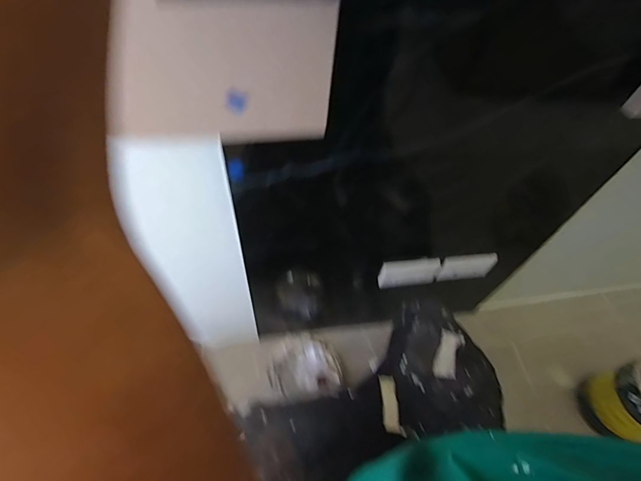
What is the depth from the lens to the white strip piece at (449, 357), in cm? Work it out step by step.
Edge pixels: (454, 331), (442, 378)
Physical size across the line of sight ≈ 9.2 cm
Apparent size = √((454 − 442)² + (378 − 331)²) = 49 px
Focal length ≈ 380 px
Depth = focal length × physical size / apparent size = 380 × 9.2 / 49 = 71.3 cm
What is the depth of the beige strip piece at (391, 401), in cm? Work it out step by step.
Edge pixels: (384, 375), (394, 433)
Physical size across the line of sight ≈ 10.7 cm
Apparent size = √((394 − 384)² + (433 − 375)²) = 59 px
Depth = focal length × physical size / apparent size = 380 × 10.7 / 59 = 68.9 cm
